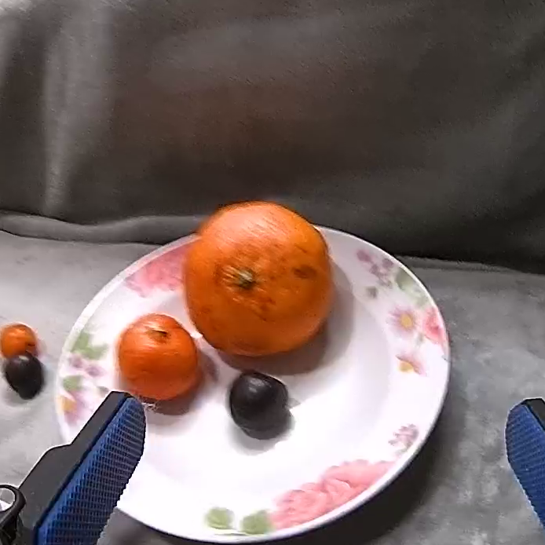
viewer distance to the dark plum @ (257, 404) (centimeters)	19.9
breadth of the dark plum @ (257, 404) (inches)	1.0
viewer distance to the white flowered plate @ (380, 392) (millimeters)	205
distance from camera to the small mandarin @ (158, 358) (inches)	7.9
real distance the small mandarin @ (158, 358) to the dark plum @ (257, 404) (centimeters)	4.8
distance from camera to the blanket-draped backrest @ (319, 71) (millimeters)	234
